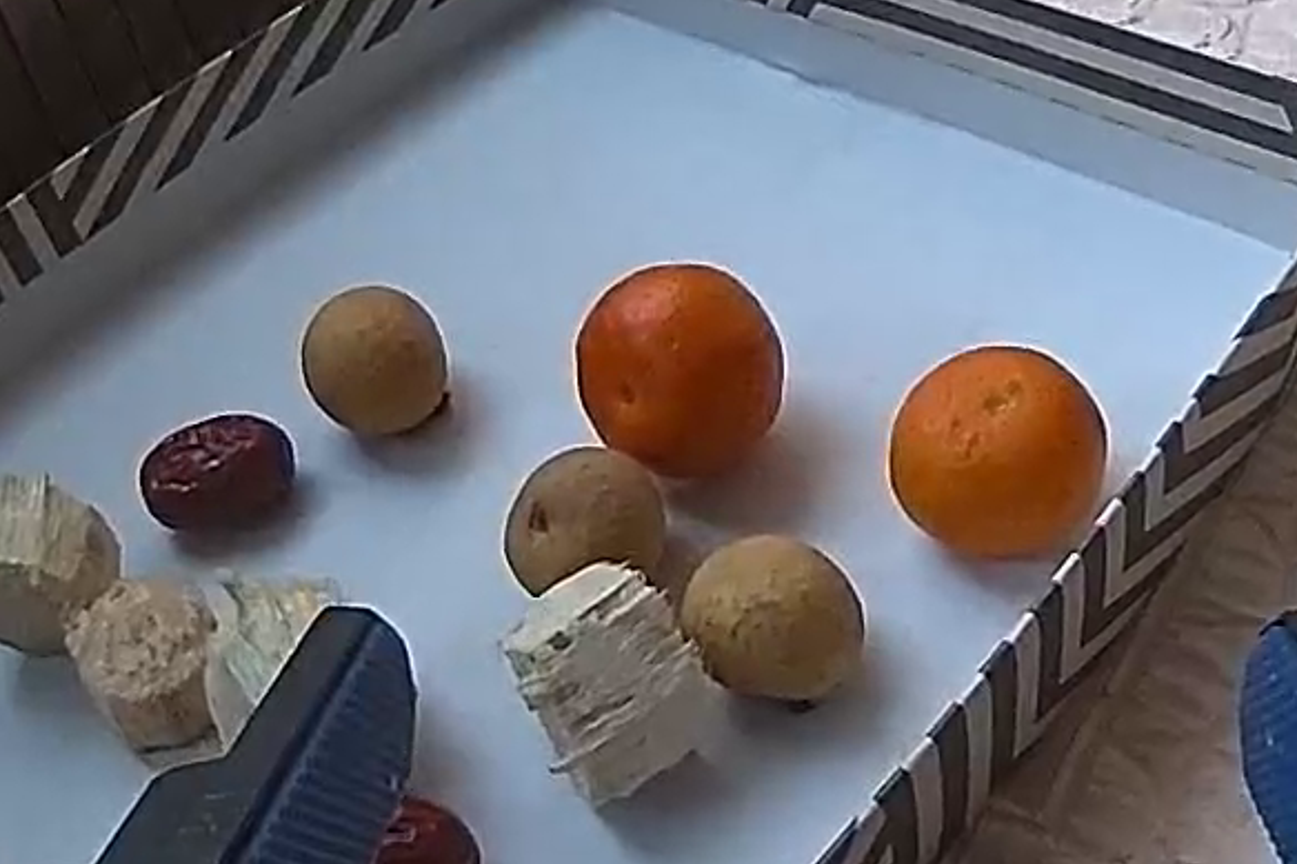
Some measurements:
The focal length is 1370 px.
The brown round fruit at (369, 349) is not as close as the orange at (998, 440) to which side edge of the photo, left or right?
right

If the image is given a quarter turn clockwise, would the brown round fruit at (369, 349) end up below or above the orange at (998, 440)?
above

